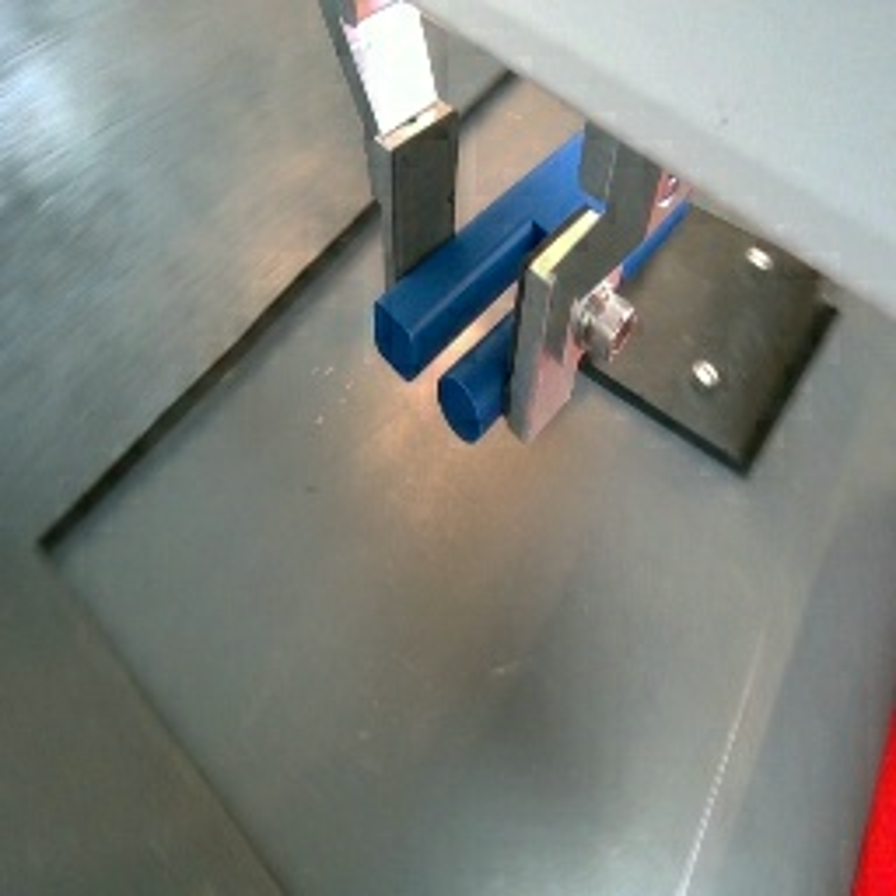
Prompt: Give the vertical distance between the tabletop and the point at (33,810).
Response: It's 4.2 centimetres up.

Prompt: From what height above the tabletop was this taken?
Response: It's 20.2 centimetres up.

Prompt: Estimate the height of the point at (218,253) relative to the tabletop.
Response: It's 3.0 centimetres up.

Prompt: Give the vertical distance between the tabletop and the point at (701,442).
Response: It's 0.0 centimetres up.

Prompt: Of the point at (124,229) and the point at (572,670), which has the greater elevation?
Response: It's the point at (124,229).

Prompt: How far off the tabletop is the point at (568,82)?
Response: It's 16.3 centimetres up.

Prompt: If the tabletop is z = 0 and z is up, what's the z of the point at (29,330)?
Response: It's 4.6 centimetres up.

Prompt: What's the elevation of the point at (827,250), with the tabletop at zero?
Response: Its height is 16.2 centimetres.

